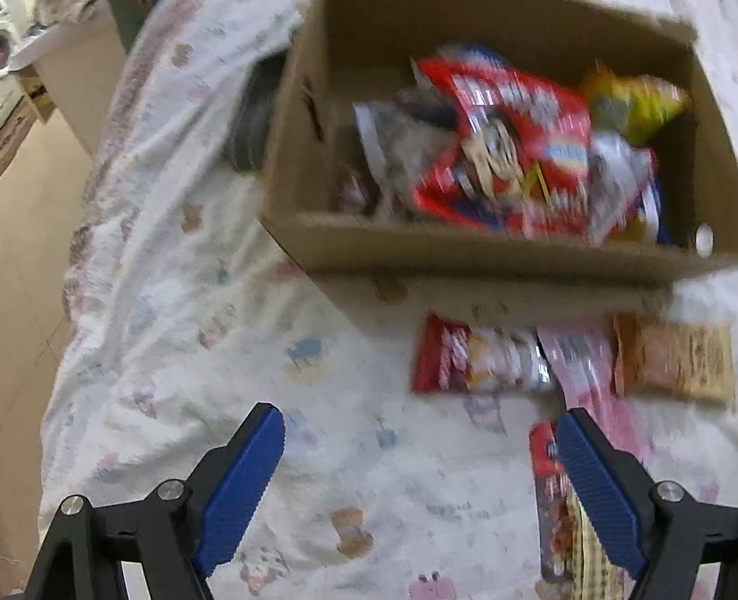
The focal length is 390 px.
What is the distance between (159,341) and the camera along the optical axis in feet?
0.74

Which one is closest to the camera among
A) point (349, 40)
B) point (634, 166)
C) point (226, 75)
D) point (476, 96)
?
point (476, 96)

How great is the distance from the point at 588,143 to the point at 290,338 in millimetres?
200

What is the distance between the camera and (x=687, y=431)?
179mm

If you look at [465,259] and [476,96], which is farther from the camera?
[465,259]

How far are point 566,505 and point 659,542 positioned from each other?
0.493 ft

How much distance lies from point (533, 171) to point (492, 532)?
19.1 centimetres

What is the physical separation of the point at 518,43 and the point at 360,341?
9.53 inches

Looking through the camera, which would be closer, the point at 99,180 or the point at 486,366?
the point at 486,366

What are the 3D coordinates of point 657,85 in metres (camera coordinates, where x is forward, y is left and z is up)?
(0.189, -0.199, 0.158)

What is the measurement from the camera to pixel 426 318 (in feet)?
0.71

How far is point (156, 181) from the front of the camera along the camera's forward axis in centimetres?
28.3

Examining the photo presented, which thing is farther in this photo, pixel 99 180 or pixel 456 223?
pixel 99 180

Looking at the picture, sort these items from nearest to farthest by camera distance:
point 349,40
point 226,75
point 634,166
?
1. point 634,166
2. point 349,40
3. point 226,75

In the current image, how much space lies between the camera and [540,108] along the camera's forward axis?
6.87 inches

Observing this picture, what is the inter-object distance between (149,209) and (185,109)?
10.6cm

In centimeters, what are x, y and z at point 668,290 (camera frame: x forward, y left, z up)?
(22.5, -21.9, 0.8)

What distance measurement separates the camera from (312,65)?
195mm

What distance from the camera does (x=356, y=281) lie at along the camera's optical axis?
0.23 metres

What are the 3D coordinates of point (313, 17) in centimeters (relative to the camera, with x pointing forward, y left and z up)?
(17.8, 3.7, 16.0)

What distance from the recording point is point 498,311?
0.730 ft

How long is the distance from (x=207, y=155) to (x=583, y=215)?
0.28 m

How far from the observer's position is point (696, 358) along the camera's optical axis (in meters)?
0.19
